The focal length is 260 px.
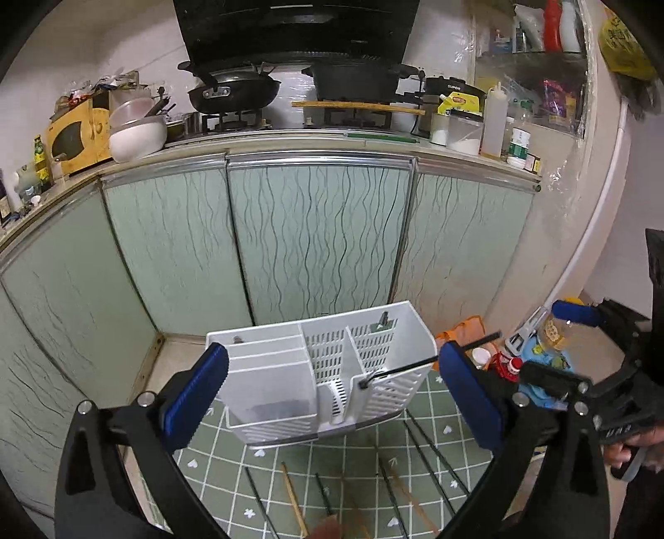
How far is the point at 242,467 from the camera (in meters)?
0.273

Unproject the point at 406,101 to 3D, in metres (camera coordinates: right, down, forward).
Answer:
(0.240, -0.564, 0.660)

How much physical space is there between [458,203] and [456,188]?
4.5 cm

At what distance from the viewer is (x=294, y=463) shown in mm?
290

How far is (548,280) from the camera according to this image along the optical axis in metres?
0.575

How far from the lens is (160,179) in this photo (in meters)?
0.529

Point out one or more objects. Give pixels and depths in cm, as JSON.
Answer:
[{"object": "green grid mat", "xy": [361, 464], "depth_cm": 29.2}, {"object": "white slotted utensil holder", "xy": [291, 373], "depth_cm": 23.4}]

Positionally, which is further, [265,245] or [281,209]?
[265,245]

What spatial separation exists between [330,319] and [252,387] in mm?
113

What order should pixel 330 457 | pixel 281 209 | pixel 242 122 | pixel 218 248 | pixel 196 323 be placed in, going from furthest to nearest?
pixel 196 323 > pixel 242 122 > pixel 218 248 > pixel 281 209 > pixel 330 457

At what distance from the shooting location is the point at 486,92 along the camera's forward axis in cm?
73.6

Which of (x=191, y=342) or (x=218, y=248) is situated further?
(x=191, y=342)

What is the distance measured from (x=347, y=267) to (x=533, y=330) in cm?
67.0

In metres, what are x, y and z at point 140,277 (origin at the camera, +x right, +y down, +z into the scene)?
(-0.673, 0.006, 0.710)

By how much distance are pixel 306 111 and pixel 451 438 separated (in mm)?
1144

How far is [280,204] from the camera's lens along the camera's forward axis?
0.607 meters

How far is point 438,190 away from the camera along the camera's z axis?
1.901 feet

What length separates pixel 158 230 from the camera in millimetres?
616
